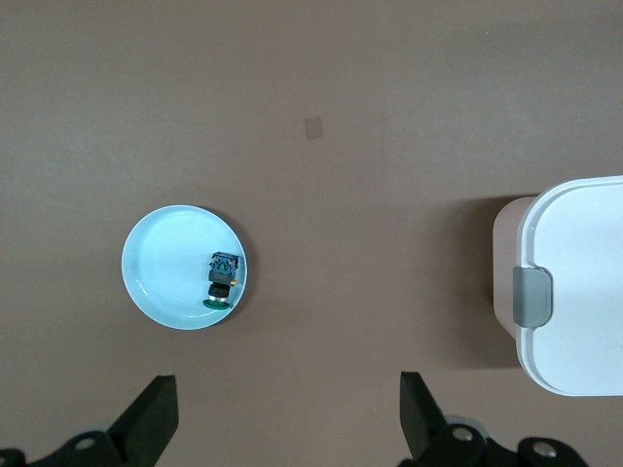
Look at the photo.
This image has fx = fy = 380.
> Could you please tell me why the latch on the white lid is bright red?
The latch on the white lid is actually grey, not bright red.
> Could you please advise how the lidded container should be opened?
Release the grey latch first.
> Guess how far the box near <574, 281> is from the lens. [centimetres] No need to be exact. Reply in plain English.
The photo places the box near <574, 281> at a depth of 38 cm.
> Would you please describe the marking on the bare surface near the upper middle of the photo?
A small brownish square patch
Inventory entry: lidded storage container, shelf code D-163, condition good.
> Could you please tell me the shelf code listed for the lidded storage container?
The shelf code listed for the container is D-163.
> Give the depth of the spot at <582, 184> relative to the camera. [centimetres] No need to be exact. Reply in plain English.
The distance between the lens and the spot at <582, 184> is 37 cm.
